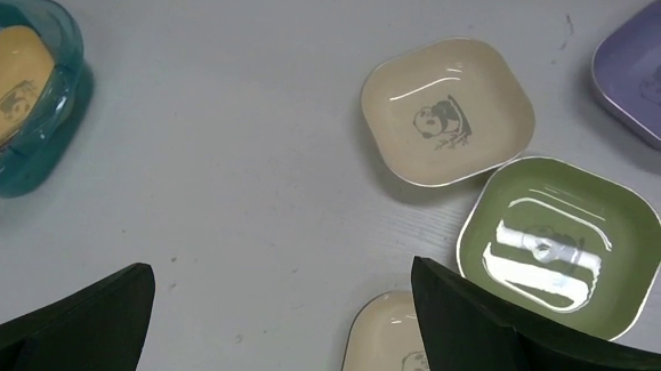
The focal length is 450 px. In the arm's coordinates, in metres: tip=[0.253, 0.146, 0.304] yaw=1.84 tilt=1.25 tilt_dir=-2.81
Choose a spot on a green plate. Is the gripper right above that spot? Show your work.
Green plate: at (558, 238)
Spot straight below the gripper: (353, 342)
Gap right in the picture ≈ 0.187 m
Gap up in the picture ≈ 0.084 m
Picture right, in the arm's axes = (cos(yaw), sin(yaw)) = (cos(1.84), sin(1.84)) = (-0.266, 0.964)
Picture up, in the arm's axes = (-sin(yaw), cos(yaw)) = (-0.964, -0.266)
Move = gap right · picture right + gap up · picture up = 0.187 · (-0.266, 0.964) + 0.084 · (-0.964, -0.266) = (-0.131, 0.158) m
New position = tip + move = (0.253, 0.146) + (-0.131, 0.158) = (0.122, 0.304) m
Length of the move = √((-0.131)² + 0.158²) = 0.205 m
Lined up (within 0.02 m)? 0.205 ≥ 0.02, so no
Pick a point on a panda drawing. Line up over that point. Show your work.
Panda drawing: at (441, 122)
Spot straight below the gripper: (353, 342)
Gap right in the picture ≈ 0.100 m
Gap up in the picture ≈ 0.211 m
Picture right, in the arm's axes = (cos(yaw), sin(yaw)) = (cos(1.84), sin(1.84)) = (-0.266, 0.964)
Picture up, in the arm's axes = (-sin(yaw), cos(yaw)) = (-0.964, -0.266)
Move = gap right · picture right + gap up · picture up = 0.100 · (-0.266, 0.964) + 0.211 · (-0.964, -0.266) = (-0.230, 0.040) m
New position = tip + move = (0.253, 0.146) + (-0.230, 0.040) = (0.023, 0.186) m
Length of the move = √((-0.230)² + 0.040²) = 0.233 m
Lined up to begin with (within 0.02 m)? 0.233 ≥ 0.02, so no
